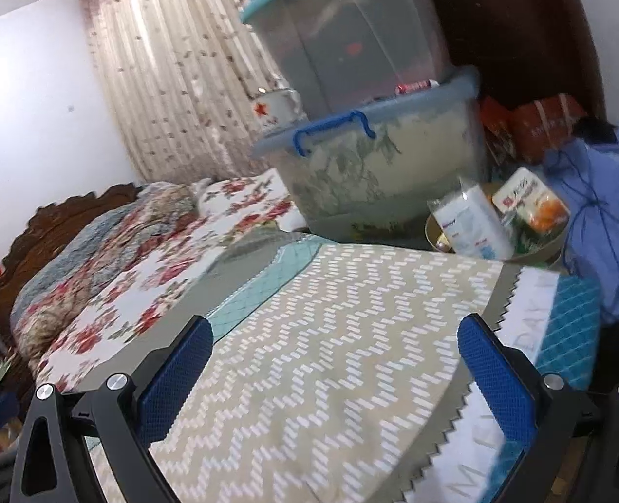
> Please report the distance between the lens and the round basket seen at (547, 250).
The depth is 10.3 inches.
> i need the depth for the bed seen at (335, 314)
12.6 inches or so.
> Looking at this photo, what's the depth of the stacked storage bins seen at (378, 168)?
Somewhere near 19.7 inches.
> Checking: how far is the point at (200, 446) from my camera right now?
Around 8.6 inches.
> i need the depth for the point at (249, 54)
It's roughly 45.2 inches from the lens.
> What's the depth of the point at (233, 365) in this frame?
Approximately 12.2 inches.
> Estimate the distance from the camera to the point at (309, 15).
Maybe 17.1 inches.
